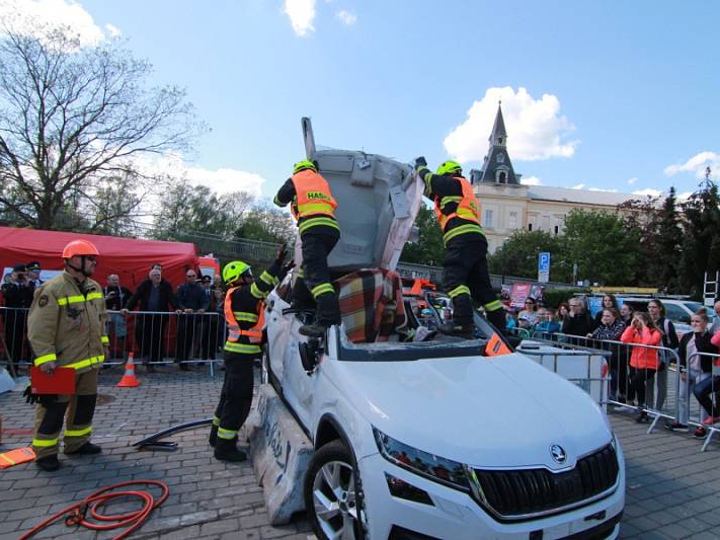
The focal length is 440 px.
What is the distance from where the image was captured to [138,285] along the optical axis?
962 cm

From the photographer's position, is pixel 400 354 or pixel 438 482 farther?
pixel 400 354

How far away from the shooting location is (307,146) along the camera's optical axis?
15.4 ft

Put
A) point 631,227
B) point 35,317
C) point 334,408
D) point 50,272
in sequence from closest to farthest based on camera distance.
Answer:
point 334,408
point 35,317
point 50,272
point 631,227

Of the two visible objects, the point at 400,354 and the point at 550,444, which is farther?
the point at 400,354

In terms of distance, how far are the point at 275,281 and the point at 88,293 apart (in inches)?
72.9

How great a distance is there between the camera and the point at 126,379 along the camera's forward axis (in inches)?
287

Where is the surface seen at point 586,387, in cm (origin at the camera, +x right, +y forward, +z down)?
(295, 568, 153)

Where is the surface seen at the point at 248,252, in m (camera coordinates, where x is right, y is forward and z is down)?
(-7.50, 30.07, -1.17)

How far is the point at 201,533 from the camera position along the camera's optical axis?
10.0 ft

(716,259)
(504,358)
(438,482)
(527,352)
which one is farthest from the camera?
(716,259)

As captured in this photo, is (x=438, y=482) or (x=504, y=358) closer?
(x=438, y=482)

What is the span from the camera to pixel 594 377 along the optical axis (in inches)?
222

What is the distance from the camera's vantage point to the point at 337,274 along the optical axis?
209 inches

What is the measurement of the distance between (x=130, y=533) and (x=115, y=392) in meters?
4.42

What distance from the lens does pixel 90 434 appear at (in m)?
4.52

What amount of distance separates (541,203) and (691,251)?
183 ft

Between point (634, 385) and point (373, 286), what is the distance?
15.1ft

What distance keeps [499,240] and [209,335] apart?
6906 centimetres

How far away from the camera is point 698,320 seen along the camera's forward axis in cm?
587

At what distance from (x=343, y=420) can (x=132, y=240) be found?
952 cm

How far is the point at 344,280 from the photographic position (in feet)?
14.5

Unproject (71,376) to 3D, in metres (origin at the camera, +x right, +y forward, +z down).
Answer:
(-2.61, 4.08, 0.96)
